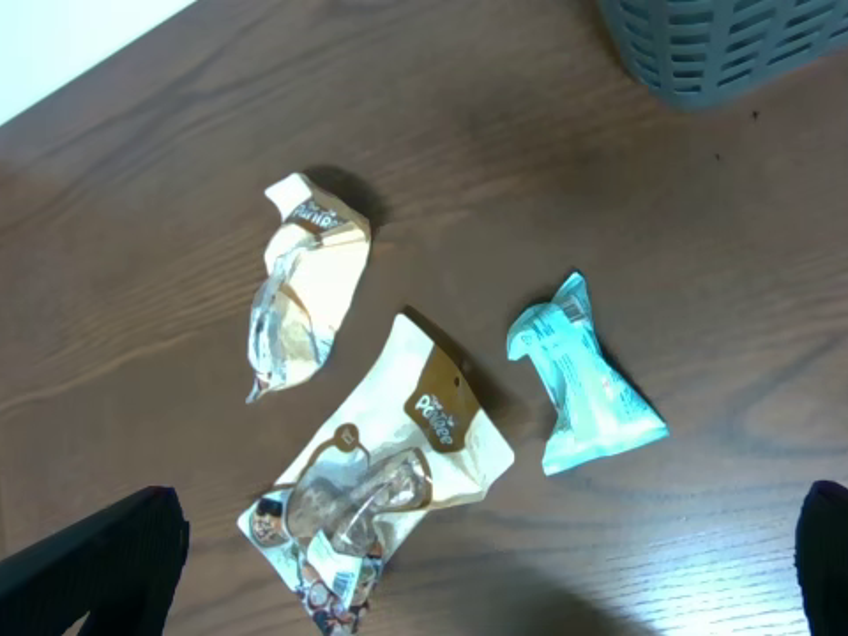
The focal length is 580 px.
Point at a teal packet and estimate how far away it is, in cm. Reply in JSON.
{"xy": [610, 423], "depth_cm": 37.7}
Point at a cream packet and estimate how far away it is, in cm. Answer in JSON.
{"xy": [408, 453], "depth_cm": 42.2}
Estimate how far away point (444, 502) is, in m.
0.408
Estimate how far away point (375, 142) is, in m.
0.507
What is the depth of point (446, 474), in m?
0.404
